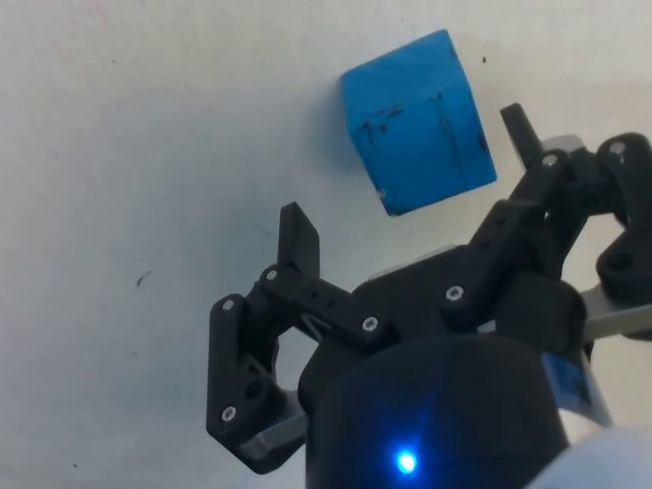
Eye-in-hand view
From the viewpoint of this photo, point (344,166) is 31 centimetres away.
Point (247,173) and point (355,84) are 8 centimetres apart.
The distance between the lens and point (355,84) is 27 centimetres.
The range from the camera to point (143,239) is 34 centimetres.
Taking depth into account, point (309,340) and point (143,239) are 12 centimetres apart.
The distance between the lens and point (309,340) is 40 centimetres.
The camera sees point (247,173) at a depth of 31 centimetres.
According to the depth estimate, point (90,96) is 29 centimetres from the camera.
